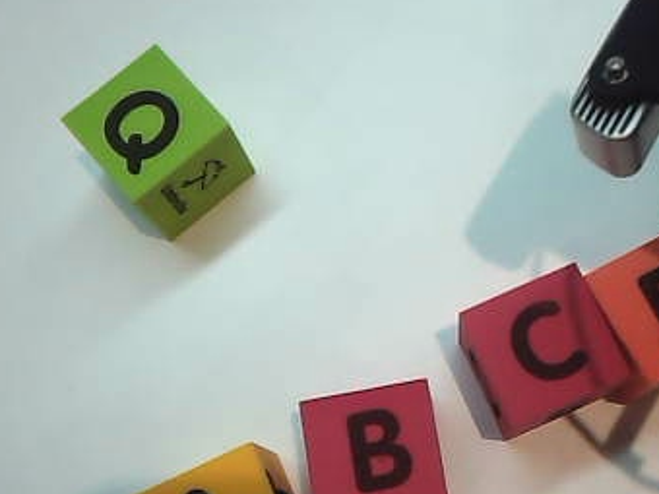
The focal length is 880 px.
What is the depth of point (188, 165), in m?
0.369
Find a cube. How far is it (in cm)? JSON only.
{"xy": [373, 440], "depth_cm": 33.7}
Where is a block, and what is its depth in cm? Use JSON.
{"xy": [173, 155], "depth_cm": 36.5}
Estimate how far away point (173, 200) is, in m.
0.383
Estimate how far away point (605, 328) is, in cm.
34.1
